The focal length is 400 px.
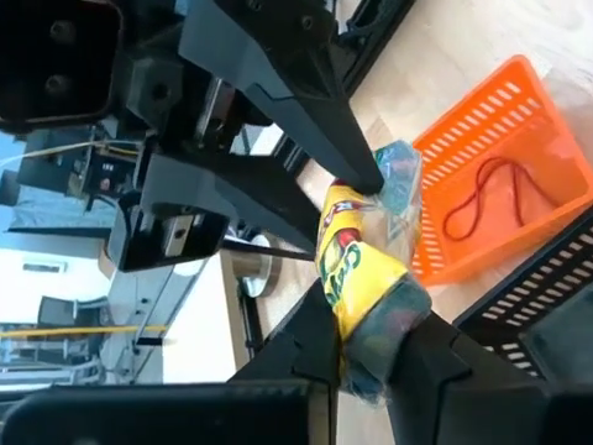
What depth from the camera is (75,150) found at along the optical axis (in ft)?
12.511

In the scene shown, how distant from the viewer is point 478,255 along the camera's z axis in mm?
249

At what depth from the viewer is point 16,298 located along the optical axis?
13.637 feet

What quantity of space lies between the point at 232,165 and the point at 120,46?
0.058 m

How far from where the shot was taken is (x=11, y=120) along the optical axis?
0.132m

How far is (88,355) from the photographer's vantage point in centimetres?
436.7

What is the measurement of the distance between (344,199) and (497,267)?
23.6 centimetres

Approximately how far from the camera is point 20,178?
3.761 meters

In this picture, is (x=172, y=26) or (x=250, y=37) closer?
(x=250, y=37)

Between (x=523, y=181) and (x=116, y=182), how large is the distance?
410.0 centimetres

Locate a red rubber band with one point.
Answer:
(478,198)

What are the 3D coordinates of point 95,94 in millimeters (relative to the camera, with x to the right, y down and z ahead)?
(-73, -47, 150)

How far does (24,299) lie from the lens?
13.752ft

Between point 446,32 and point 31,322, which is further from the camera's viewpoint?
point 31,322

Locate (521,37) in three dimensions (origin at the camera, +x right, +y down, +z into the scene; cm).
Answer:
(18.1, -14.9, 31.1)

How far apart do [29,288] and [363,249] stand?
503.1cm

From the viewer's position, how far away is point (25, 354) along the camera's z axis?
13.361 ft

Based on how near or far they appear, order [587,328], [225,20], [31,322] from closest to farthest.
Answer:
[225,20], [587,328], [31,322]
